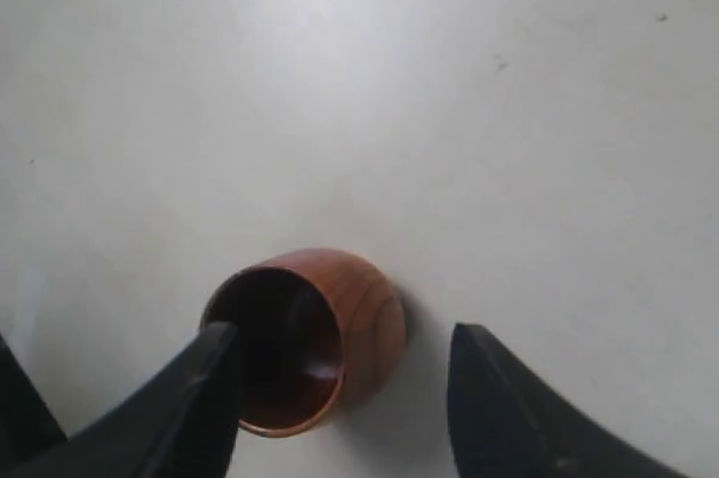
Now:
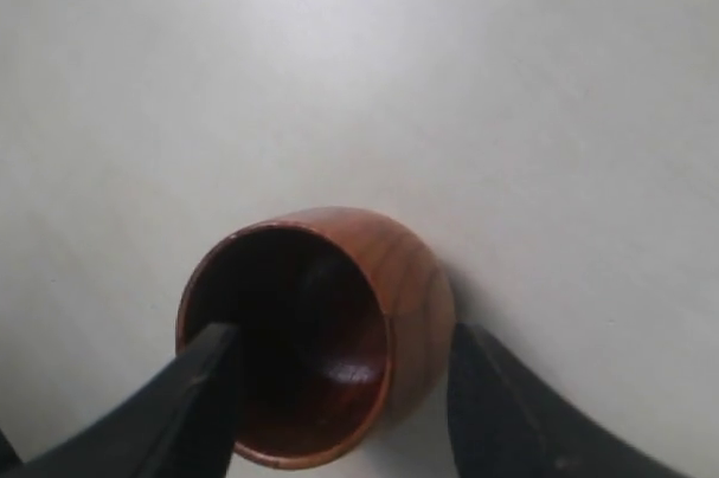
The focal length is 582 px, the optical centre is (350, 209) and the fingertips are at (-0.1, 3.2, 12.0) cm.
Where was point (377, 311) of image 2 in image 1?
[336, 329]
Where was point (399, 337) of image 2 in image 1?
[351, 347]
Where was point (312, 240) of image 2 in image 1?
[294, 279]
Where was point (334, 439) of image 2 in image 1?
[304, 417]
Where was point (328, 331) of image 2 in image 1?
[308, 340]
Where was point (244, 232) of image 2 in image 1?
[247, 271]
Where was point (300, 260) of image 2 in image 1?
[286, 293]
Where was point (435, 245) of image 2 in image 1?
[394, 278]
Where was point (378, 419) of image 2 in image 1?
[331, 403]
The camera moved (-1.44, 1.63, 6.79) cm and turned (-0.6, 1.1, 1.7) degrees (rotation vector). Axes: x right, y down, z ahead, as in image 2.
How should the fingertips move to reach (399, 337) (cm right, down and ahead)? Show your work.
In image 1: (351, 347)
Lens distortion: small
With the camera's turn undone = (351, 347) rotated by (0.6, -1.1, -1.7) degrees = (344, 341)
Disparity in x = 344 - 399 = -55 px
Pixels from centre = 344 - 350 = -6 px
Depth = (focal length * move right - pixels from centre * move ahead) / disparity = (582 * (-1.44) - (-6) * 6.79) / (-55) = (-838.08 - (-40.74)) / (-55) = -797.34 / (-55) = 14.5 cm
Right of the camera = (x - centre x) * depth / focal length = (399 - 350) * 14.5 / 582 = 1.2 cm
Down from the camera = (y - centre y) * depth / focal length = (337 - 209) * 14.5 / 582 = 3.2 cm
From the fingertips = (right, down, depth) - fingertips = (1.2, 3.2, 14.5) - (-0.1, 3.2, 12.0) = (1.3, 0.0, 2.5) cm
Between the fingers? no
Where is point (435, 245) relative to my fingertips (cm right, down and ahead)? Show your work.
In image 1: (394, 278)
Lens distortion: small
With the camera's turn undone = (394, 278) rotated by (0.6, -1.1, -1.7) degrees = (385, 271)
Disparity in x = 385 - 435 = -50 px
Pixels from centre = 385 - 350 = 35 px
Depth = (focal length * move right - pixels from centre * move ahead) / disparity = (582 * (-1.44) - 35 * 6.79) / (-50) = (-838.08 - 237.65) / (-50) = -1075.73 / (-50) = 21.5 cm
Right of the camera = (x - centre x) * depth / focal length = (435 - 350) * 21.5 / 582 = 3.1 cm
Down from the camera = (y - centre y) * depth / focal length = (245 - 209) * 21.5 / 582 = 1.3 cm
From the fingertips = (right, down, depth) - fingertips = (3.1, 1.3, 21.5) - (-0.1, 3.2, 12.0) = (3.2, -1.9, 9.5) cm
Between the fingers? no
